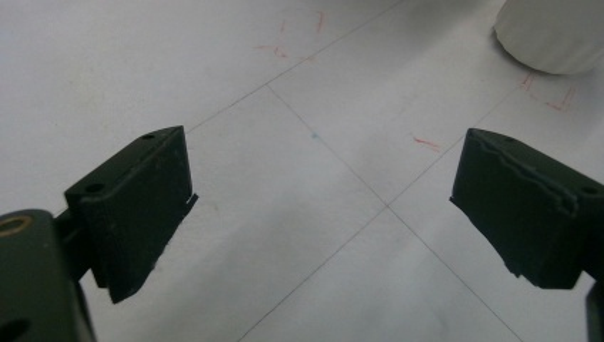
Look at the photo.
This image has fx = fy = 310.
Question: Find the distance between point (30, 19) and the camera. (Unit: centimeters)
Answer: 18.5 cm.

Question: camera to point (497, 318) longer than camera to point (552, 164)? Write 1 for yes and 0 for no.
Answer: 1

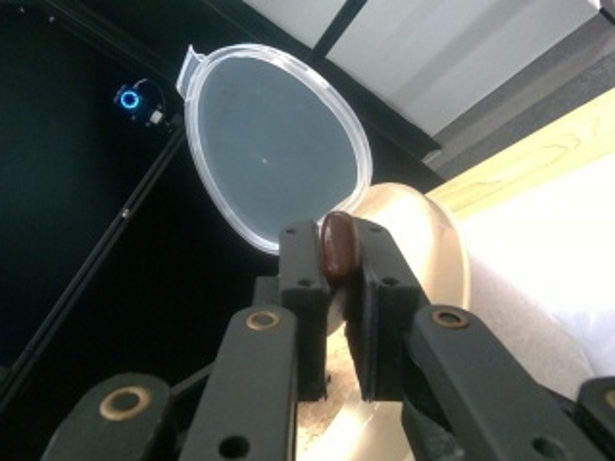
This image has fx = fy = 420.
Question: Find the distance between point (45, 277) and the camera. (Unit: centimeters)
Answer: 108.5 cm.

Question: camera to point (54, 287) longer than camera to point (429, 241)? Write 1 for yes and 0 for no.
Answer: 1

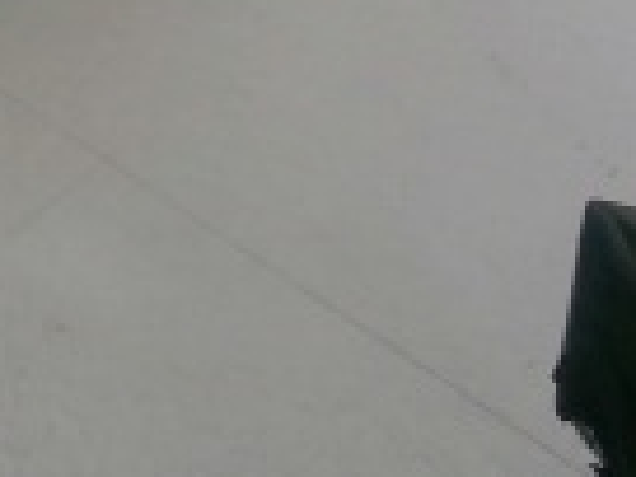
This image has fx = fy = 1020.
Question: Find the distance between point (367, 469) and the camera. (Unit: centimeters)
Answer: 17.6 cm.

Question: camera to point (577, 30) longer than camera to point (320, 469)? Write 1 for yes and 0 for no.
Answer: 1

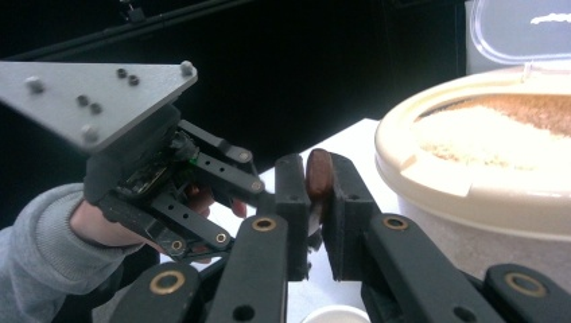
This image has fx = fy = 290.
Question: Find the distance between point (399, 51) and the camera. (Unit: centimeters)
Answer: 142.2 cm.

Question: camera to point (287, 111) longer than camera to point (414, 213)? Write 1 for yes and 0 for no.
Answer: 1

